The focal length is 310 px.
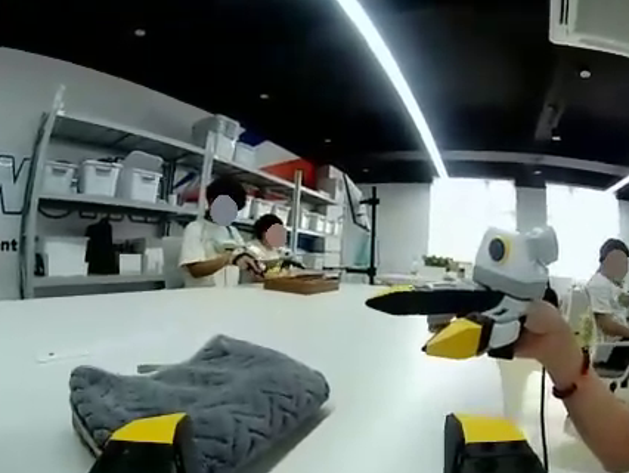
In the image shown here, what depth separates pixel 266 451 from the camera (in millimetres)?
222

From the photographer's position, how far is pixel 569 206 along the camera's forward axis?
170.30 inches

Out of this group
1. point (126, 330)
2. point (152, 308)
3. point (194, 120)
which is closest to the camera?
point (126, 330)

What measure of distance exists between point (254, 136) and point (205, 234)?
111.34 inches

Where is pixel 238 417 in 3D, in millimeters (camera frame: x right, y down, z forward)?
(-58, 134, 202)

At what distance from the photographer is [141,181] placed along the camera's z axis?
6.773 ft

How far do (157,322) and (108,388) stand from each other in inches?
18.69

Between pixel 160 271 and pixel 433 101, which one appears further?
pixel 433 101

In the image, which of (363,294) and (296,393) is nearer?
(296,393)

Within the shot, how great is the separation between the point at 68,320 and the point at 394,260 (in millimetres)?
5402

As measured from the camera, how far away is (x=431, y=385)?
39.0cm

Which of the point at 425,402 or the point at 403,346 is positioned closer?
the point at 425,402

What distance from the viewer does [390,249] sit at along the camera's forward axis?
562.0 cm

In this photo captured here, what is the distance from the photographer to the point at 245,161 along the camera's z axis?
10.714 ft

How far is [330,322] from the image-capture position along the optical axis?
2.605ft

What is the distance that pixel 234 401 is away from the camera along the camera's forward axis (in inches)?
8.83

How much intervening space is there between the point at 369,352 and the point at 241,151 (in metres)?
3.04

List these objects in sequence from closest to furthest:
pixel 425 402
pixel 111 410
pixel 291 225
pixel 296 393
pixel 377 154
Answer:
pixel 111 410 → pixel 296 393 → pixel 425 402 → pixel 291 225 → pixel 377 154

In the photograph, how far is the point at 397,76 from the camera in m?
2.47

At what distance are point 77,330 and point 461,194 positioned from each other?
19.003 ft

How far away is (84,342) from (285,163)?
4.40 meters

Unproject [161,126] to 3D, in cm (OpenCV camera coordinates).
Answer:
(-154.8, -117.7, 280.6)

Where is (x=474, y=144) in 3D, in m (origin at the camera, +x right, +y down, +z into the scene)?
(2.547, -1.563, 4.421)
